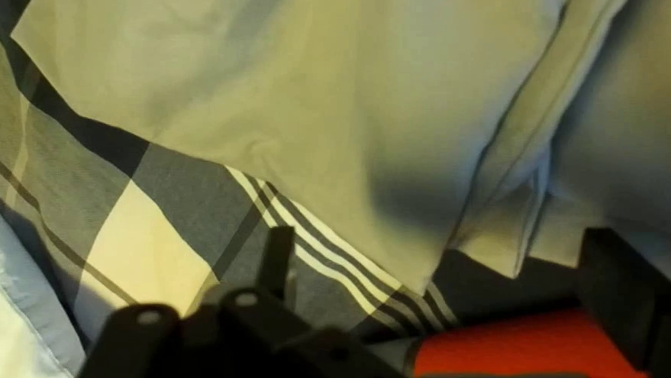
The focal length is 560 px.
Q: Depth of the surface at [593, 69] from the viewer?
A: 15.9 cm
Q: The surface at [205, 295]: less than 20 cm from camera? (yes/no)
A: No
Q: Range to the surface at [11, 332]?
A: 35.6 cm
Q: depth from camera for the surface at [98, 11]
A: 21.9 cm
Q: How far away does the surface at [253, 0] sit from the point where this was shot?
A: 18.1 cm
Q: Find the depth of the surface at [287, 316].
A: 11.1 cm
